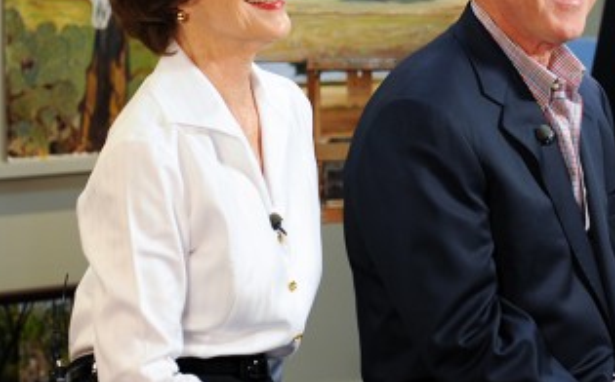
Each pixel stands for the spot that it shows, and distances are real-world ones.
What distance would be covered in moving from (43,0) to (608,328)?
2216mm

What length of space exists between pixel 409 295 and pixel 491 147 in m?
0.23

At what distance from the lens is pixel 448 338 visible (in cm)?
243

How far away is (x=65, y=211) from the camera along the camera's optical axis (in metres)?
4.61

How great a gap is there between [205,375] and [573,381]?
1.84ft

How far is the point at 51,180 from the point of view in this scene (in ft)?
15.0

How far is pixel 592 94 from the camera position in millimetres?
2760

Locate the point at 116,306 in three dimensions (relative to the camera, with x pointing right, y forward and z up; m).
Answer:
(-0.22, 2.13, -0.13)

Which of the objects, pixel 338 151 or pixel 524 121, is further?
pixel 338 151

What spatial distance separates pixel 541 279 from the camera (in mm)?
2536

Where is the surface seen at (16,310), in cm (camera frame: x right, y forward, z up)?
(-69, 448, -28)

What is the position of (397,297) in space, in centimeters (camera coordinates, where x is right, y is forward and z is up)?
(12, 247, -14)

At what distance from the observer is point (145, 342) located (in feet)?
6.94

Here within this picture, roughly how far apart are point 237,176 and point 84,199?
181mm

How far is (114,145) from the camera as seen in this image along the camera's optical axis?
2195 millimetres

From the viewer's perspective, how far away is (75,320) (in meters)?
2.25

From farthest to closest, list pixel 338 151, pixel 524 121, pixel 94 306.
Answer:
1. pixel 338 151
2. pixel 524 121
3. pixel 94 306

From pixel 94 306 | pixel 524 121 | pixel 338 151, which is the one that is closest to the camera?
pixel 94 306

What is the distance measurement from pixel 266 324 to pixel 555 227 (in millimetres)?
507

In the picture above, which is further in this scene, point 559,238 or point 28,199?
point 28,199

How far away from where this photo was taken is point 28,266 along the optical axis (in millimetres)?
4552

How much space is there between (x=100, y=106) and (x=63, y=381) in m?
2.33

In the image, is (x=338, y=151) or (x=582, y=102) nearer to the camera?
(x=582, y=102)
